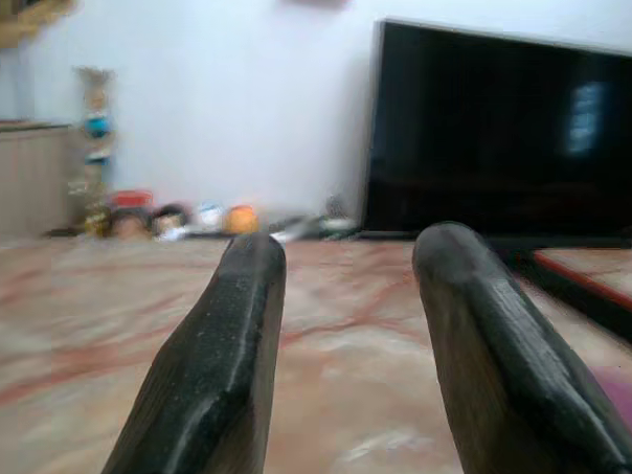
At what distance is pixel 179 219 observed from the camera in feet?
4.098

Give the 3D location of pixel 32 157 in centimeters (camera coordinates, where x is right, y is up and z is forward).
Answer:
(-66.8, 18.8, 98.3)

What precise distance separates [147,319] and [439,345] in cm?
45.9

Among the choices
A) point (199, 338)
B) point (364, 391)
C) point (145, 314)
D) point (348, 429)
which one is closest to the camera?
point (199, 338)

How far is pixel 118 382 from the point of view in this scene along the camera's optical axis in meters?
0.376

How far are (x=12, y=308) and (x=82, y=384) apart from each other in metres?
0.204

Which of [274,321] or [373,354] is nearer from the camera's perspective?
[274,321]

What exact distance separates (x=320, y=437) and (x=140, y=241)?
2.118ft

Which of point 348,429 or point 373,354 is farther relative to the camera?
point 373,354

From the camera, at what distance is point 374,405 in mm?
363

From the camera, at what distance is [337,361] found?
42.5cm

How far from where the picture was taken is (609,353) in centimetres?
47.0

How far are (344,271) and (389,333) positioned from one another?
0.670ft

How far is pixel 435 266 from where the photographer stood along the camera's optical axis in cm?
9.2

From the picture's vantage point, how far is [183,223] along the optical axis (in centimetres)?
124.9

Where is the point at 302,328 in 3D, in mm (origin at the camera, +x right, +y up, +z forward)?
(-15, -106, 488)

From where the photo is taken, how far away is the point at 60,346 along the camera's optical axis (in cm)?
42.5

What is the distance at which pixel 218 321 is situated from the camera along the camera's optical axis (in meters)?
0.065

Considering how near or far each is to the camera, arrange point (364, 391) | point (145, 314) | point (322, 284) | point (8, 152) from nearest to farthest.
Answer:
point (364, 391) → point (145, 314) → point (322, 284) → point (8, 152)

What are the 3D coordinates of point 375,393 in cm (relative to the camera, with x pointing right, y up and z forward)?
(5.4, -14.2, 37.9)

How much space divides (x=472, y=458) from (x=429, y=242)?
0.048m

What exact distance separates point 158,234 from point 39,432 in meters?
0.950

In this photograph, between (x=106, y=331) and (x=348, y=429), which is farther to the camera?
(x=106, y=331)
